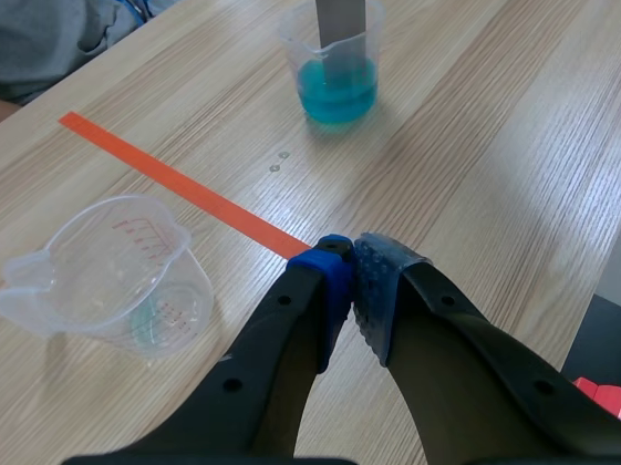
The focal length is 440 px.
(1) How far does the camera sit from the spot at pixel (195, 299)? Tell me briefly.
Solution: From where the picture was taken, the spot at pixel (195, 299) is about 29.7 cm away.
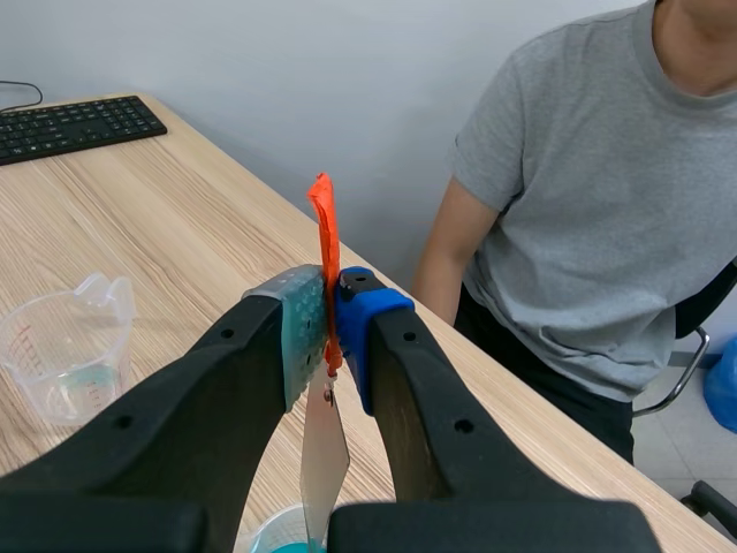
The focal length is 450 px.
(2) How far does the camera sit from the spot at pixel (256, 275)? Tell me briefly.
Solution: From where the picture was taken, the spot at pixel (256, 275) is about 55.7 cm away.
